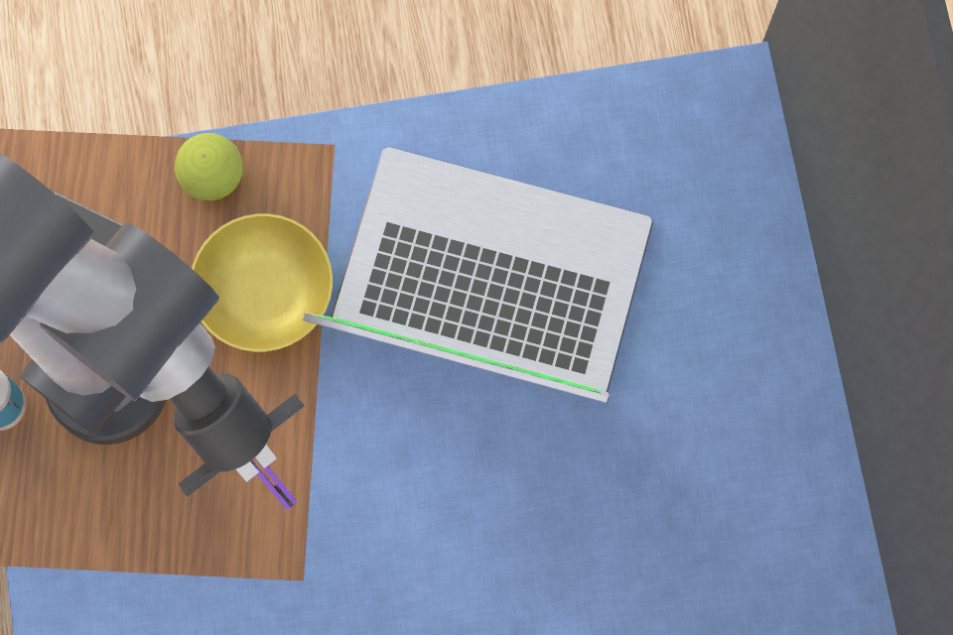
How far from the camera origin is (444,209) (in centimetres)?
217.9

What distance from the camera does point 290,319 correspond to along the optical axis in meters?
2.153

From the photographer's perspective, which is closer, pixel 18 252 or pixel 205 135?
pixel 18 252

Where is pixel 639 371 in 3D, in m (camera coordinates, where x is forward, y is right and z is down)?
(2.146, 0.184, 0.061)

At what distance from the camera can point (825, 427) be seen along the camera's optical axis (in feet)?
6.990

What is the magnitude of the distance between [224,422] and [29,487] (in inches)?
21.78

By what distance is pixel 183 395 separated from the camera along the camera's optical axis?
1.633 metres

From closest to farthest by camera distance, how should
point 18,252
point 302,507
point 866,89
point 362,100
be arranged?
1. point 18,252
2. point 866,89
3. point 302,507
4. point 362,100

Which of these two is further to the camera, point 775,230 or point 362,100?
point 362,100

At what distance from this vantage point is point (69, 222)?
146.4 cm

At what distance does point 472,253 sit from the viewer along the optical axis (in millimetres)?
2165

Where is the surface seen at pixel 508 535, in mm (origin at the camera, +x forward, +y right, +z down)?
(2101, 36, 240)

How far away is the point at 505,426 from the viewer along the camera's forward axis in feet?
6.990

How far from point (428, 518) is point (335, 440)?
13.7 centimetres

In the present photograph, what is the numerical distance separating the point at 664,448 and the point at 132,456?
23.31 inches

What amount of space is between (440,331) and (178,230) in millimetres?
325

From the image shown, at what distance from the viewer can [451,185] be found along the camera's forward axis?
2186 millimetres
